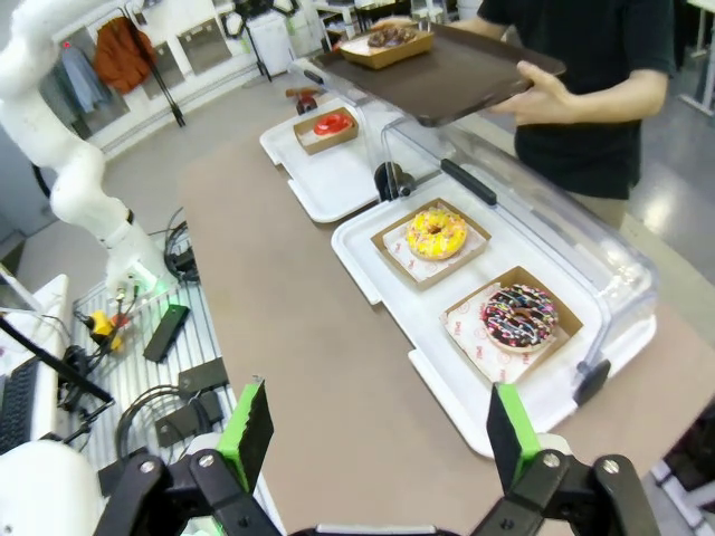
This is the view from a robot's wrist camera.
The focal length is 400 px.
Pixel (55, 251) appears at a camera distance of 2.853m.
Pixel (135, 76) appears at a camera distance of 3.237m.
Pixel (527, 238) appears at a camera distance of 0.369m.
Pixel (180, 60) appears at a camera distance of 3.458m.
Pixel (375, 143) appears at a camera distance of 0.659m.
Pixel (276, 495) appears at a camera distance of 0.448m.
